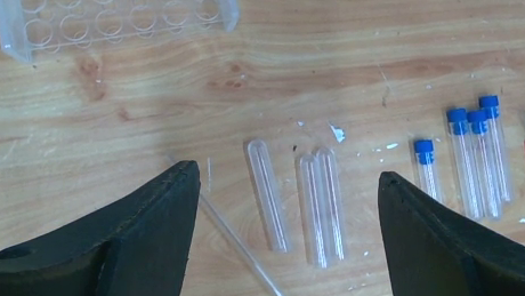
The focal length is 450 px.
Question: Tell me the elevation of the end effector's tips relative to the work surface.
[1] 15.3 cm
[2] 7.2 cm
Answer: 1

